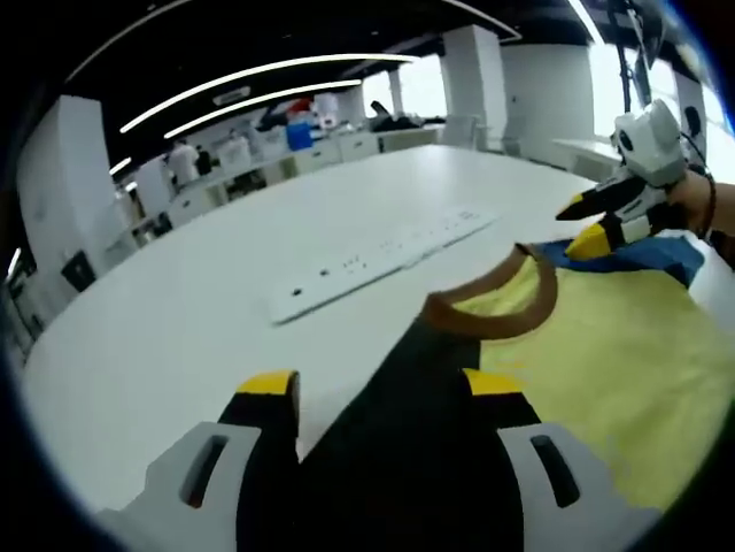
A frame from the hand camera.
1. Camera distance of the spot at column 489, row 281, in centimetres? Format: JSON
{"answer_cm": 19.4}
2. How much distance separates the camera from the spot at column 550, row 202, in centimetres? Format: JSON
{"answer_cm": 32.3}
3. What depth would a depth sensor at the camera report for the spot at column 555, row 327, in centimetres? Format: JSON
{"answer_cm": 14.2}
4. In terms of depth, which comes first from the camera: the spot at column 432, row 207 or the spot at column 494, row 432? Format: JSON
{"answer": "spot at column 494, row 432"}
5. Depth to the spot at column 554, row 353, please. I need it in centimetres. Format: JSON
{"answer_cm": 12.5}
